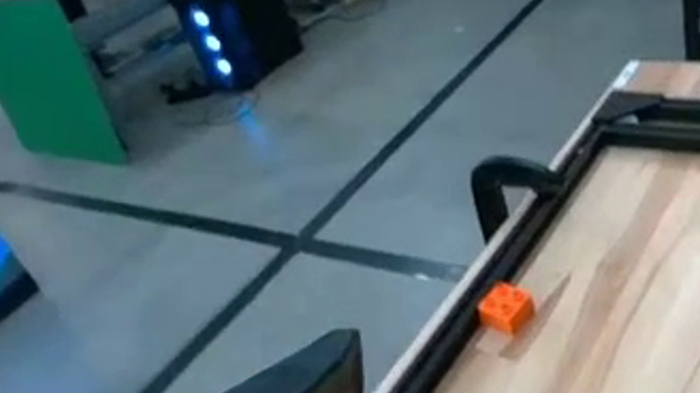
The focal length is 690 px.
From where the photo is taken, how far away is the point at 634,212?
0.601 meters

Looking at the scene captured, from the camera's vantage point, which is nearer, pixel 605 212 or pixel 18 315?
pixel 605 212

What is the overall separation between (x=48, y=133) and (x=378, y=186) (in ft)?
6.303

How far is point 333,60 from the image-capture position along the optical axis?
378.4 cm

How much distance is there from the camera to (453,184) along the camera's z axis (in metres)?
2.424

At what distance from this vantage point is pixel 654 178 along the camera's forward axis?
633mm

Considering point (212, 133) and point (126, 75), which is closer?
point (212, 133)

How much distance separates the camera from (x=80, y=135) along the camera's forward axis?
3.571m

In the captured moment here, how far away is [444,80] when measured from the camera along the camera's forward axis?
3.175 m

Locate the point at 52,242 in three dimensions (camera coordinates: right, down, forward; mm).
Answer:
(-1170, 193, 3054)

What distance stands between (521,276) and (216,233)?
2197 mm

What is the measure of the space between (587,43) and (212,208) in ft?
5.800

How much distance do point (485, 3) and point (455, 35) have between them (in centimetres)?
41.6

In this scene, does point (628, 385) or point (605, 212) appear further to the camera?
point (605, 212)

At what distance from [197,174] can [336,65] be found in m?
1.011

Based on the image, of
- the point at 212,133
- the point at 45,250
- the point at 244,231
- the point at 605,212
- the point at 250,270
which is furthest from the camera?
the point at 212,133

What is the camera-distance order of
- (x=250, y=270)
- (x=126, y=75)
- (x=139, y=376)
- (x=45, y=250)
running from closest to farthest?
(x=139, y=376), (x=250, y=270), (x=45, y=250), (x=126, y=75)

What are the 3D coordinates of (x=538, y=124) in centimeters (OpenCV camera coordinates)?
(72.0, -27.5, 257.7)

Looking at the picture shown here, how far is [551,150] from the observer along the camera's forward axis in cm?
240.1

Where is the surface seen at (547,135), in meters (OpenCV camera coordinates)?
(0.731, -0.228, 2.498)

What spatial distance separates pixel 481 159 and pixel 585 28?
44.08 inches

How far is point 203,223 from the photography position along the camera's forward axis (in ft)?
9.128

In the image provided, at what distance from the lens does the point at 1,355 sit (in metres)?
2.487
